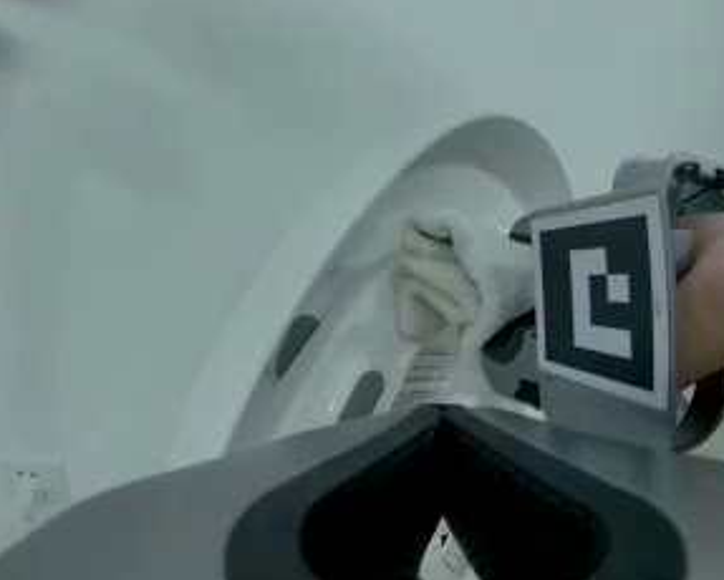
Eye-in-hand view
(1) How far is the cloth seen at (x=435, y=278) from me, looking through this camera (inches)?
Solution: 7
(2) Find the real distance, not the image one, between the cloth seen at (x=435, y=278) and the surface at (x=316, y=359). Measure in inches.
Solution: 3
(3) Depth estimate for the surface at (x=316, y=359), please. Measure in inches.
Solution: 7
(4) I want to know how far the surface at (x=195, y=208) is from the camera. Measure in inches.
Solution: 12
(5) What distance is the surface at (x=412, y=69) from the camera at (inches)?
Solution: 13
